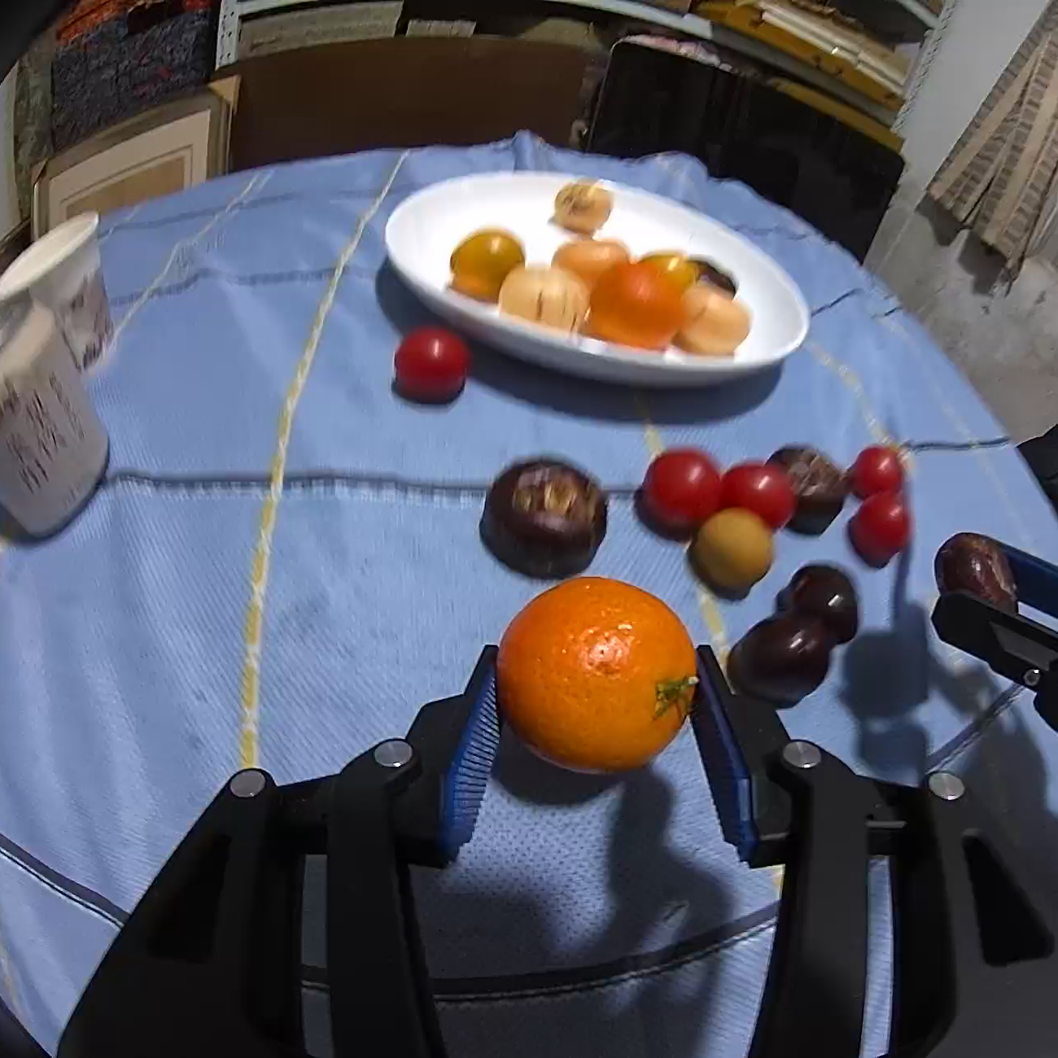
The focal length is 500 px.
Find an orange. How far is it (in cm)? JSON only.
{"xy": [596, 681], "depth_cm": 9.4}
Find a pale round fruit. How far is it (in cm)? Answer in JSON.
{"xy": [542, 295], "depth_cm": 19.7}
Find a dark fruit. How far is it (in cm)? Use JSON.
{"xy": [971, 563], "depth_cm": 12.5}
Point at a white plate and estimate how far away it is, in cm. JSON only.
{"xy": [424, 229], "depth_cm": 24.8}
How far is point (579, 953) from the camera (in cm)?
10.4
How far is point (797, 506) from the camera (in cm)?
19.8
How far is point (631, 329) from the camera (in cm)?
21.7
